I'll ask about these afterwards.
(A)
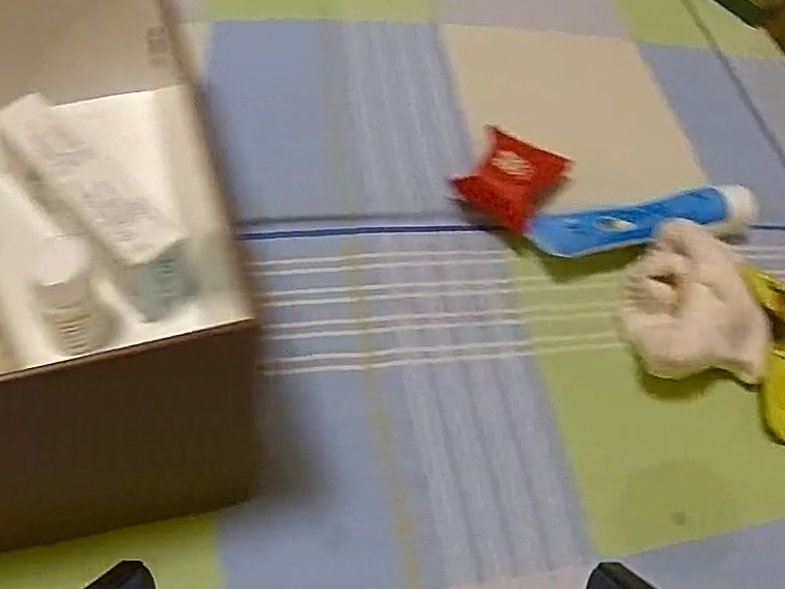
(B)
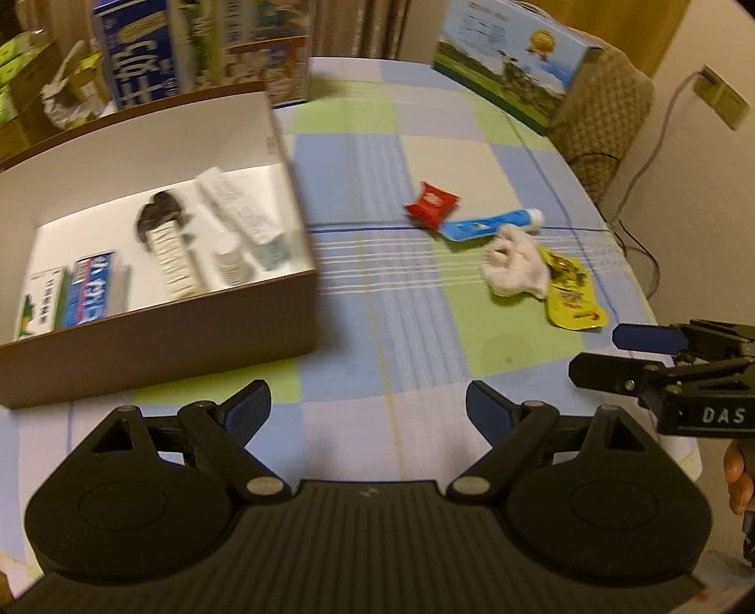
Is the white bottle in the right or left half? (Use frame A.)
Left.
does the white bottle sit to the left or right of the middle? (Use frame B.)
Left.
